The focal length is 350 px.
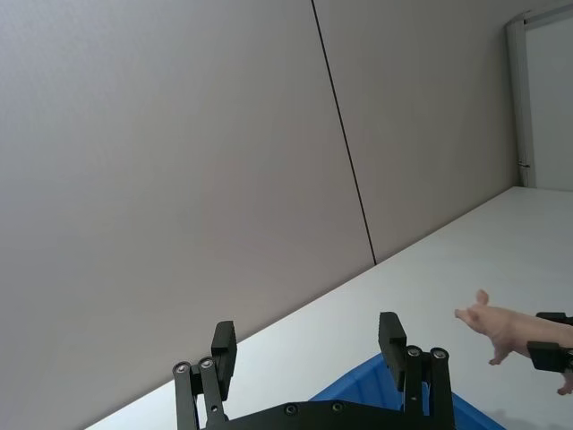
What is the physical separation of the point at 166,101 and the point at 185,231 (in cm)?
17.9

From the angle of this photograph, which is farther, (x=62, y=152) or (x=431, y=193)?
(x=431, y=193)

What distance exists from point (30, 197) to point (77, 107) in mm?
120

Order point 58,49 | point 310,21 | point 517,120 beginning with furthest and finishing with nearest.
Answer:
point 517,120
point 310,21
point 58,49

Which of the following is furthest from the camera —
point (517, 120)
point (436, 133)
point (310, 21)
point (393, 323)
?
point (517, 120)

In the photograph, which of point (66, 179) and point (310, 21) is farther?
point (310, 21)

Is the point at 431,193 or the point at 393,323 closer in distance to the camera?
the point at 393,323

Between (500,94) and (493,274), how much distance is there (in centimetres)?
43.5

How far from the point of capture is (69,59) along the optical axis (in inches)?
16.30

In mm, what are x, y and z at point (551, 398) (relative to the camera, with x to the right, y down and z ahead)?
(259, 185, 344)

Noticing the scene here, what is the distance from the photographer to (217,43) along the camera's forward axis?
48.7 cm

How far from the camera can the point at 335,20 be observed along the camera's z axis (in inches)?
22.11

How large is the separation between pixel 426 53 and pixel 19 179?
67.3 centimetres

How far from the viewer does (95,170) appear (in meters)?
0.442

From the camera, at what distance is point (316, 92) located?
0.568 meters

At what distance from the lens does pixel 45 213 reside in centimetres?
42.4

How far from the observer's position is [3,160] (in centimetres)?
39.9

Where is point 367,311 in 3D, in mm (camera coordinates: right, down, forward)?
(124, 158, 548)

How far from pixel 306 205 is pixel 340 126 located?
14.6cm

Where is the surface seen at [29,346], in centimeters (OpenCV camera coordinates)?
(-32.2, 17.0, 43.4)

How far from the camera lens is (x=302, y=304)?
615 mm

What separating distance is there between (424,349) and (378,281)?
18.0cm

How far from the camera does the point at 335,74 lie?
0.577 m
